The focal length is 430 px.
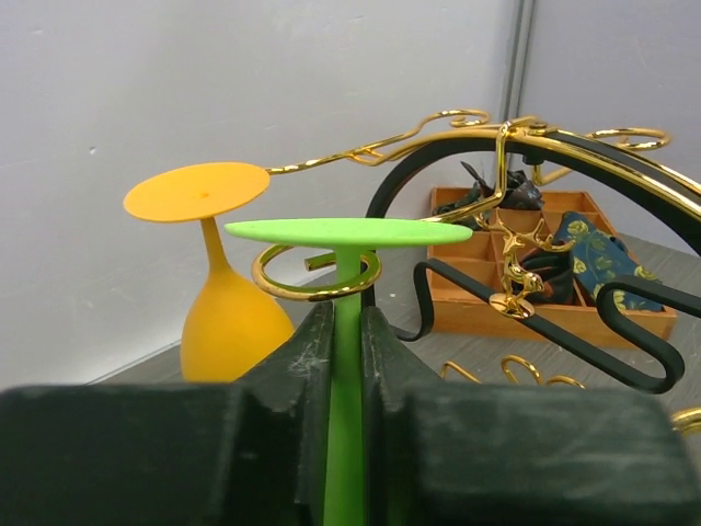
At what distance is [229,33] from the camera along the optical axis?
448 millimetres

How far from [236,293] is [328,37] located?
0.402 meters

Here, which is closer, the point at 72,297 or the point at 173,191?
the point at 173,191

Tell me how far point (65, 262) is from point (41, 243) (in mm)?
28

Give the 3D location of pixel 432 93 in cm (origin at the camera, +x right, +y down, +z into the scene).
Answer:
(13.0, -27.3, 68.1)

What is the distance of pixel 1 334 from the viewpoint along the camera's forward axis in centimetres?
41.0

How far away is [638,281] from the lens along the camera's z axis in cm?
15.8

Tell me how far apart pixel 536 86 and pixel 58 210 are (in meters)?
0.766

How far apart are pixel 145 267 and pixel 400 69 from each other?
0.440 m

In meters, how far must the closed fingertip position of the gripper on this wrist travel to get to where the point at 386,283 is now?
0.458

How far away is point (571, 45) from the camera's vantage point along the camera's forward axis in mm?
703

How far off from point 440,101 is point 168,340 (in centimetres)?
54.8

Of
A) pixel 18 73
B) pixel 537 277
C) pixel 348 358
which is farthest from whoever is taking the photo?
pixel 18 73

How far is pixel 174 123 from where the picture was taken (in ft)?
1.461

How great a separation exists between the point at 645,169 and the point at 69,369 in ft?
1.763

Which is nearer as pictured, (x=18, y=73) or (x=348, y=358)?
(x=348, y=358)

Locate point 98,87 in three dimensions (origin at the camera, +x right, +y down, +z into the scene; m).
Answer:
(-0.232, -0.163, 0.390)

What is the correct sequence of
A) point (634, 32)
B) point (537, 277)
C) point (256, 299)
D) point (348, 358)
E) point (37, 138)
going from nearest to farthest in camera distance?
point (348, 358), point (537, 277), point (256, 299), point (37, 138), point (634, 32)

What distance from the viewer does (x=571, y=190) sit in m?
0.790

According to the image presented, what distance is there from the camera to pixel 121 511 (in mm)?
29

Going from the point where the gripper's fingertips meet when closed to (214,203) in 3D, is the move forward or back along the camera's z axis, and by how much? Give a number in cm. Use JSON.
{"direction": "forward", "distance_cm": 6.3}

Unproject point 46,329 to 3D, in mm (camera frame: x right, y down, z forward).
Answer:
(-312, 66, 435)

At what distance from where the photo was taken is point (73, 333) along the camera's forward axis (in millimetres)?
454

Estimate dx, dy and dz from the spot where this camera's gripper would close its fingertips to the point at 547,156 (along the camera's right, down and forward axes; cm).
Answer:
(8.2, -6.1, 2.3)

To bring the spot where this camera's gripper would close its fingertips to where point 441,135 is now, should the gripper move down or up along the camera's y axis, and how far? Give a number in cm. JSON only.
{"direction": "up", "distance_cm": 8.2}

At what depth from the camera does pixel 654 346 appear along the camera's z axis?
15.7 cm

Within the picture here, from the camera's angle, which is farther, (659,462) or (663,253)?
(663,253)
